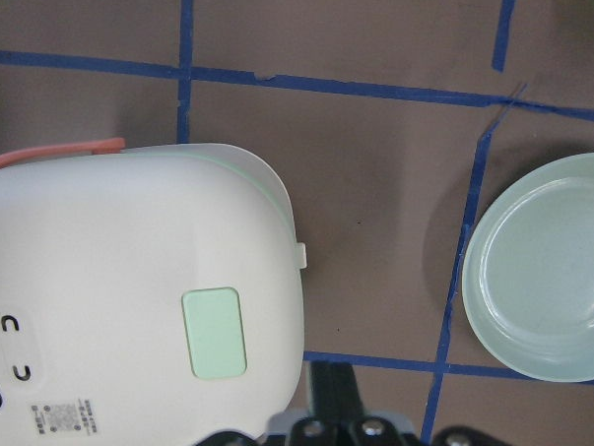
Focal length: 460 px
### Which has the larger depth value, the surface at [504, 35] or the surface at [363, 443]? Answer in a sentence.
The surface at [504, 35] sits farther back.

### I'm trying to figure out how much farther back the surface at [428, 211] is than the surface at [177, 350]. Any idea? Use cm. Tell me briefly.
About 17.4 centimetres further away.

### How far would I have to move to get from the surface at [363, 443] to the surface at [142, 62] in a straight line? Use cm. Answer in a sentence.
My estimate is 33.7 centimetres.

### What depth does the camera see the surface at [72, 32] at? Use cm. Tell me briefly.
35.3 centimetres.

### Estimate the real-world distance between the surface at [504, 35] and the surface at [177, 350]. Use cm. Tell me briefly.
approx 32.9 centimetres

